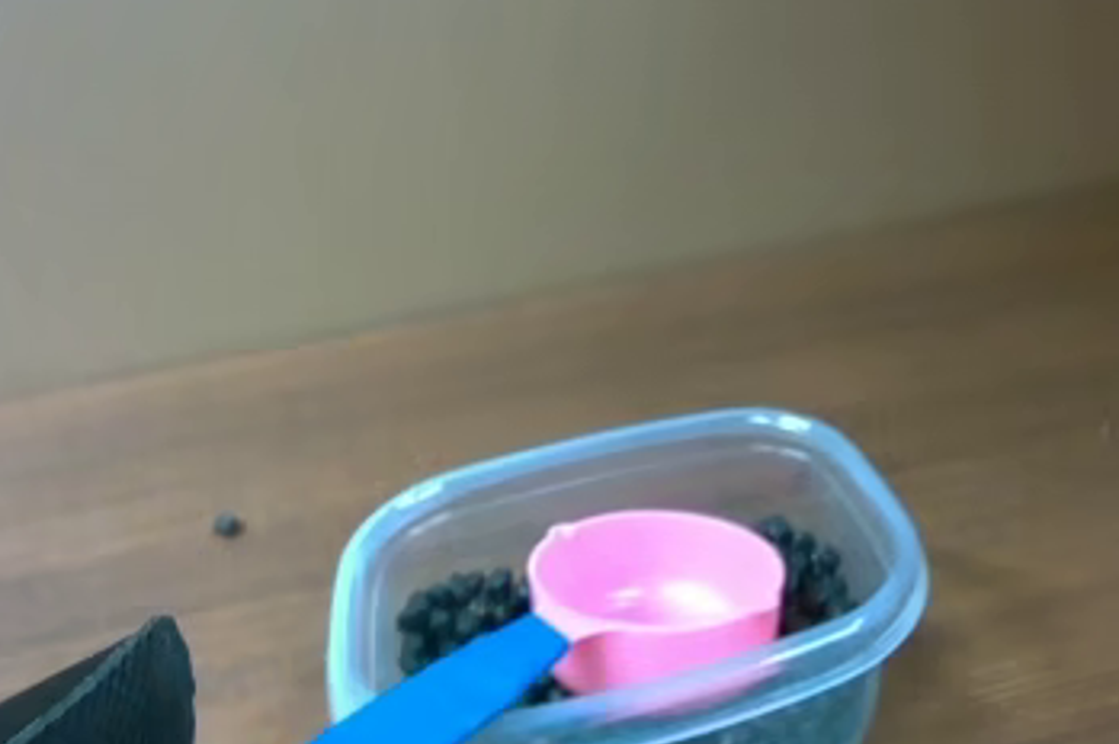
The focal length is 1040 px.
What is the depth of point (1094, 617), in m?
0.35
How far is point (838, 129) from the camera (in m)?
0.65
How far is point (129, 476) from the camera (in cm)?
49.5
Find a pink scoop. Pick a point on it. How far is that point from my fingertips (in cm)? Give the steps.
Where the fingertips would meet: pixel (695, 691), depth ≈ 9.5 cm
Pink scoop: pixel (655, 582), depth ≈ 32.1 cm
Forward = object depth - fingertip depth = 32.1 - 9.5 = 22.6 cm
Right of the fingertips ≈ -1.3 cm
Down from the fingertips ≈ 4.9 cm
Distance = √(forward² + right² + down²) = √(22.6² + (-1.3)² + 4.9²) = 23.2 cm
